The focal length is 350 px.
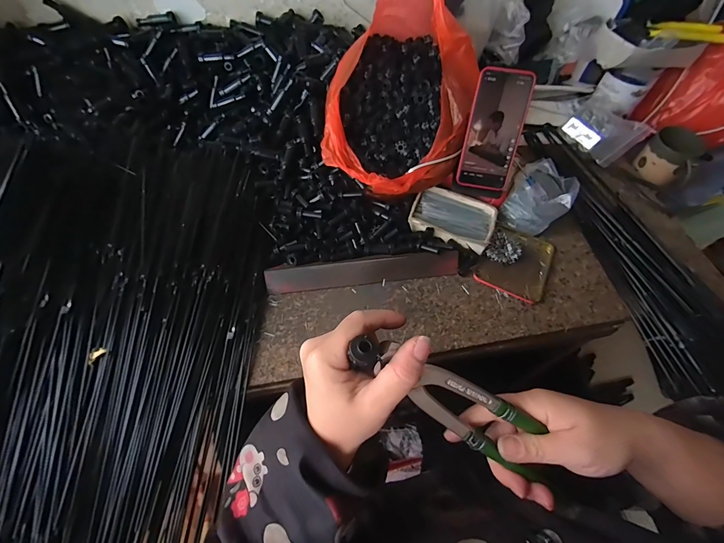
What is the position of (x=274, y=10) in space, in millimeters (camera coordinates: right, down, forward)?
(-167, -498, 667)

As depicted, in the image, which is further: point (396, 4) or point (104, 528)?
point (396, 4)

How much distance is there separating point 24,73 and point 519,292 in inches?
34.36

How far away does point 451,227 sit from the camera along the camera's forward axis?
1.807ft

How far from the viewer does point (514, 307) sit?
51.3 cm

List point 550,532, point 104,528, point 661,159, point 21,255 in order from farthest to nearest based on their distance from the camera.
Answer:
point 661,159 → point 21,255 → point 104,528 → point 550,532

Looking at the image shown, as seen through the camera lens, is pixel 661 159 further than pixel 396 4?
Yes

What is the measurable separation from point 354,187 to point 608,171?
0.493m

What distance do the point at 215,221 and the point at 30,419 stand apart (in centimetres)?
30.7

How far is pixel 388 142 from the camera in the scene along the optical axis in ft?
1.778

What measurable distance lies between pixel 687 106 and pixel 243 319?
937 millimetres

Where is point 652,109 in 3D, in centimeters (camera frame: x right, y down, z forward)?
(61.7, -34.4, 74.3)

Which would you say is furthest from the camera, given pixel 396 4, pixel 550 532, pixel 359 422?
pixel 396 4

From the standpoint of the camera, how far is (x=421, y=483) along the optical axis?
18.02 inches

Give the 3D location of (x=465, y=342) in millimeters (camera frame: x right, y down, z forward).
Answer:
(143, 97, 481)

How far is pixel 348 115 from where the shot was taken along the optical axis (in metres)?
0.546

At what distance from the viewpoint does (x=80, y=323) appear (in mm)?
426

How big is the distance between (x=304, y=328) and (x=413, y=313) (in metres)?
0.156

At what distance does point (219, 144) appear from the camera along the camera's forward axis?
597mm

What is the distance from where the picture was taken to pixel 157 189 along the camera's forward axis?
0.522 m

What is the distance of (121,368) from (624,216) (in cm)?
77.7

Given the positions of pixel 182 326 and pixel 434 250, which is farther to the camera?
pixel 434 250

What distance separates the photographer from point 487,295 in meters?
0.521
